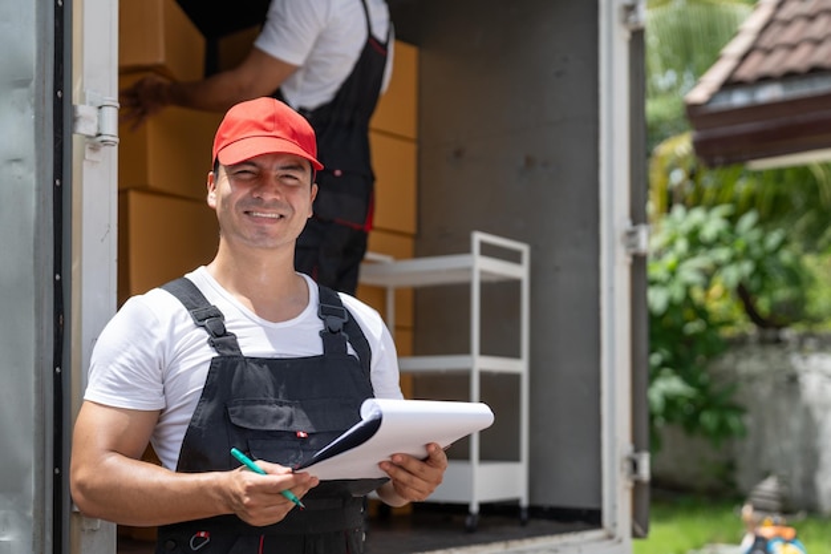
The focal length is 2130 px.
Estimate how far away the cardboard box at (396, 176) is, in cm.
702.4
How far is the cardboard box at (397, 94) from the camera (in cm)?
710.4
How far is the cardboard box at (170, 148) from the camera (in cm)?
560.6
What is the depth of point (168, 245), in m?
5.474
